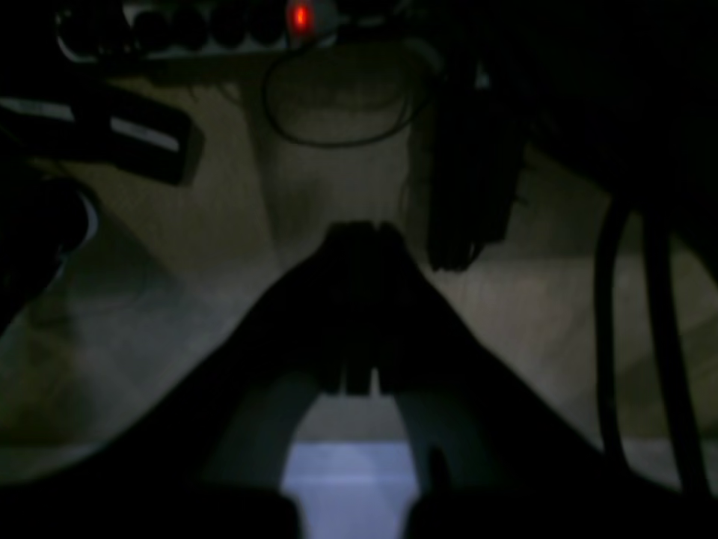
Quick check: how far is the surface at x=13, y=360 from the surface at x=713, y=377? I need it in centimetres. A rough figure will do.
177 centimetres.
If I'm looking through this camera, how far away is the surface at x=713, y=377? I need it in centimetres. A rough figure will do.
101 centimetres.
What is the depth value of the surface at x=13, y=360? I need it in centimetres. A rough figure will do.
102 centimetres.
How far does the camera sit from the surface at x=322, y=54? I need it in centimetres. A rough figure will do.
59 centimetres.
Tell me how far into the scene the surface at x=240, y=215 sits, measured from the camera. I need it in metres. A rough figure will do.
0.75 metres.
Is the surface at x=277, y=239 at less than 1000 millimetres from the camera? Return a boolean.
True
